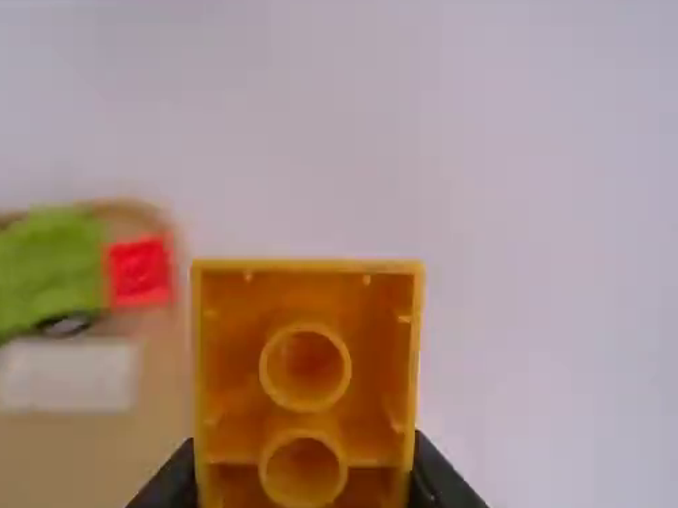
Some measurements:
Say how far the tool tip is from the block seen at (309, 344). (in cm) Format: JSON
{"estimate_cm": 2.6}
